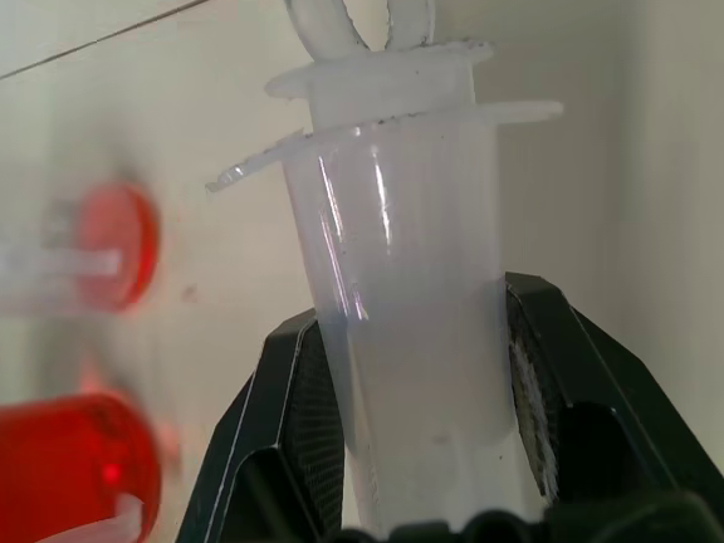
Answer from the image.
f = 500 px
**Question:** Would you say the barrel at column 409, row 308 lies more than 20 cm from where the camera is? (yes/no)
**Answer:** No

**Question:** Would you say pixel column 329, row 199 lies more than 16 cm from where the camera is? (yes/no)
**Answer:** No

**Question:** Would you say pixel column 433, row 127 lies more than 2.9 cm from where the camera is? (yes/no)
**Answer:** Yes

